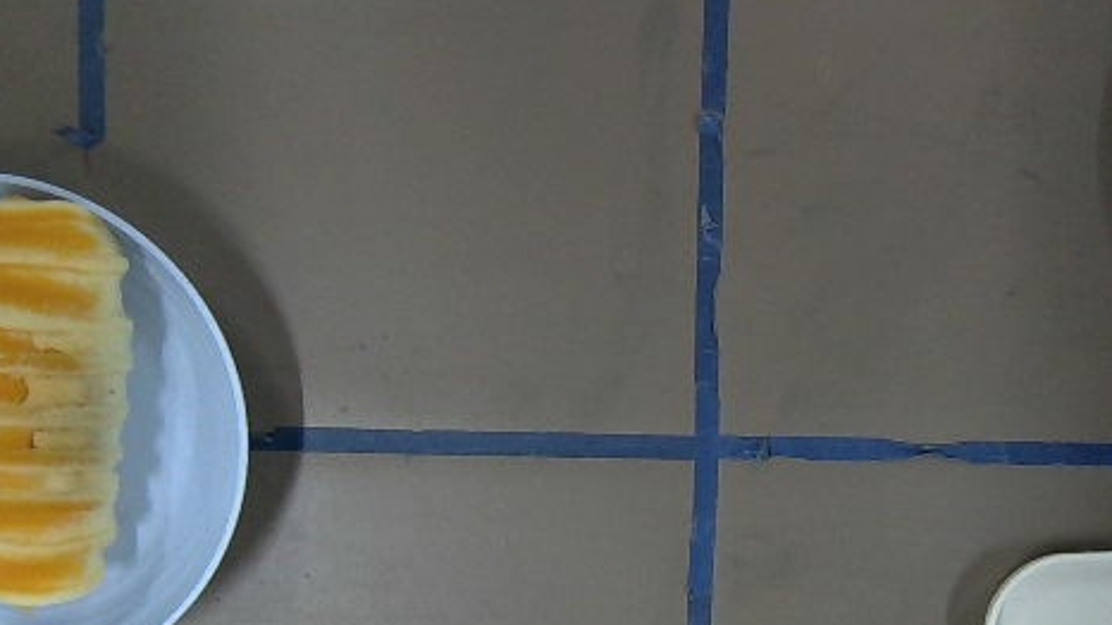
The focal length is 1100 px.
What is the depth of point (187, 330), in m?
0.437
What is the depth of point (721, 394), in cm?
45.3
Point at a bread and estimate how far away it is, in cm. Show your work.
Position in the image: (29, 325)
Edges: (27, 201), (27, 604)
Size in the image = 604 − 201 = 403 px
True size ≈ 14.9 cm
Depth = focal length × true size / size in the image = 1100 × 14.9 / 403 = 40.7 cm
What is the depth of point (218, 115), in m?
0.435
